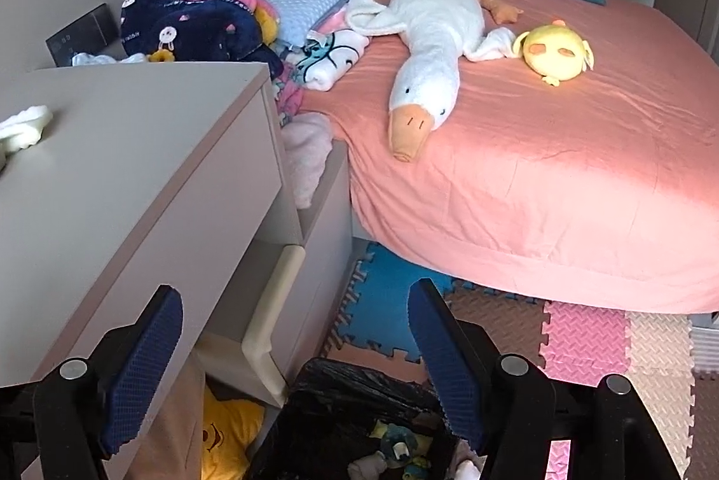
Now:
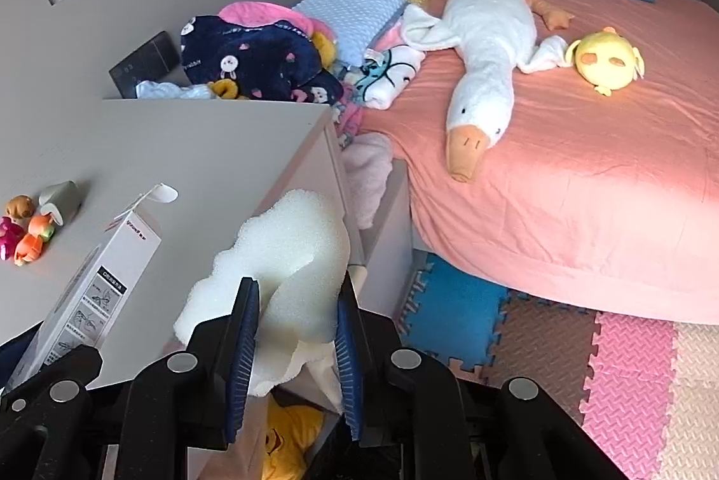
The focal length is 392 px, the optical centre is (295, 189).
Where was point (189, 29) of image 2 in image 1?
[130, 1]
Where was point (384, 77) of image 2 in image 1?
[327, 58]
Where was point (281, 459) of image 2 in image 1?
[222, 456]
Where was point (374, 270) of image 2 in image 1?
[312, 253]
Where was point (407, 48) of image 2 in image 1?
[351, 32]
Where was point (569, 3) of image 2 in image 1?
[518, 0]
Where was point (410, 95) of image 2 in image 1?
[353, 77]
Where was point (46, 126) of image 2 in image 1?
out of view
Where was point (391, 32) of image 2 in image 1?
[335, 16]
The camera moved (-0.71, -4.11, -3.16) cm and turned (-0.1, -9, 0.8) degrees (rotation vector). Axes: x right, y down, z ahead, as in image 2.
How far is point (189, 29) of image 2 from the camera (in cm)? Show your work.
In image 1: (130, 1)
Lens distortion: too large to triangulate
Estimated depth ≈ 74.8 cm
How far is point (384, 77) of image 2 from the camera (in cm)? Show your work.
In image 1: (327, 58)
Lens distortion: small
With the camera's turn undone = (327, 58) rotated by (0.1, 9, -0.8) degrees = (388, 53)
Disparity in y = 53 - 77 = -24 px
Pixels from centre = 53 - 189 = -136 px
Depth = (focal length · move down - pixels from centre · move ahead) / disparity = (392 · (-4.11) - (-136) · (-3.16)) / (-24) = (-1611.12 - 429.76) / (-24) = -2040.88 / (-24) = 85.0 cm
